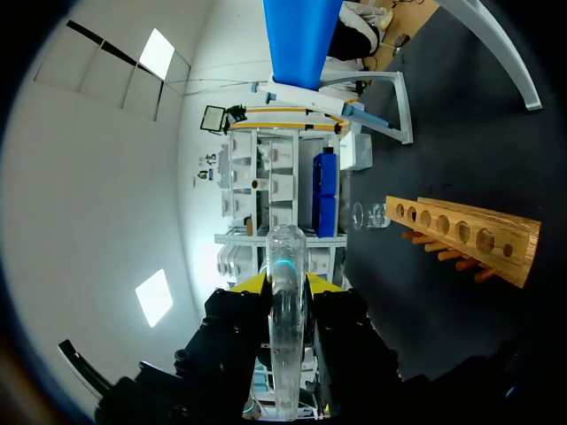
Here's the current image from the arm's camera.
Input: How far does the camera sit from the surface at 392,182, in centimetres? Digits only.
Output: 38.9
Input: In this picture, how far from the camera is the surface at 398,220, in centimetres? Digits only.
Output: 23.6
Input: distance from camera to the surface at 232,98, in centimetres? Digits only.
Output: 221.4
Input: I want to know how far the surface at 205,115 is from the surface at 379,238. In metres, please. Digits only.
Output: 1.756
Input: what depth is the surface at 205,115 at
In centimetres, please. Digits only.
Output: 151.5
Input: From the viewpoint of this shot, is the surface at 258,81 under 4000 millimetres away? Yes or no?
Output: Yes
